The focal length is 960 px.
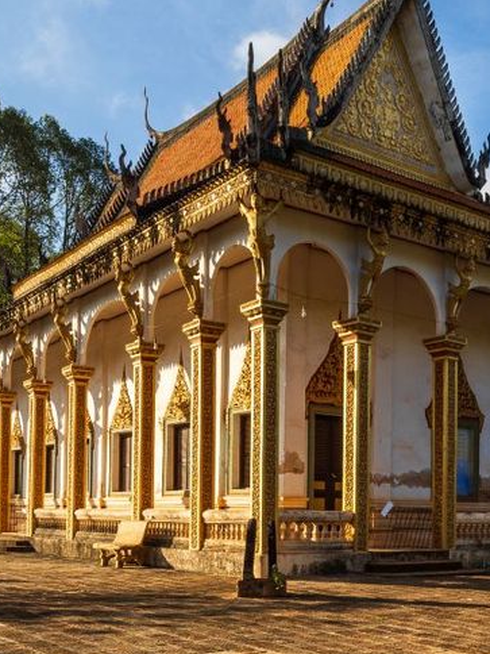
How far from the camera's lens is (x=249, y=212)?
42.1ft

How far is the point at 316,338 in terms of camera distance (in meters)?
16.1

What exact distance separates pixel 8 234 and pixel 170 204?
2329cm

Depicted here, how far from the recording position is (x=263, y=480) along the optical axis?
12468mm

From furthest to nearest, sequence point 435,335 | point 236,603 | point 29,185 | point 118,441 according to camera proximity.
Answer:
1. point 29,185
2. point 118,441
3. point 435,335
4. point 236,603

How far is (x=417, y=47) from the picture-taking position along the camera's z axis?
59.6 ft

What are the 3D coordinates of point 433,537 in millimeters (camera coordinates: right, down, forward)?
(2983, 3310, 14963)

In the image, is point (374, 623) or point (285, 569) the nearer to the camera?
point (374, 623)

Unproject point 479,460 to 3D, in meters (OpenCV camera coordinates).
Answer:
(4.53, 2.56, 18.22)

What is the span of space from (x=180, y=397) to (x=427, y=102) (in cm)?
750

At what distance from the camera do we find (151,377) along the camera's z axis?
54.9 feet

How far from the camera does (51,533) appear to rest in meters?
19.4

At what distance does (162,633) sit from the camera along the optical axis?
7.76 m

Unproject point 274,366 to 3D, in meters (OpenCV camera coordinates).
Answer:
(0.40, 0.53, 12.73)

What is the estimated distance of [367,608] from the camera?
30.3 ft

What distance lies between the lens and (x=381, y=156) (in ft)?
57.2

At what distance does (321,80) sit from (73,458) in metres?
8.77

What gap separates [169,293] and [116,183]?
2895mm

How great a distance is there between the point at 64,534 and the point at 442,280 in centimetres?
895

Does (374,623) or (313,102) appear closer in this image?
(374,623)

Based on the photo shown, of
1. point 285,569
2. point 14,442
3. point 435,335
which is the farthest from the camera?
point 14,442

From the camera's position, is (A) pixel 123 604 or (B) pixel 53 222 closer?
(A) pixel 123 604

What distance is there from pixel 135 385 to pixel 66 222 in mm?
21647
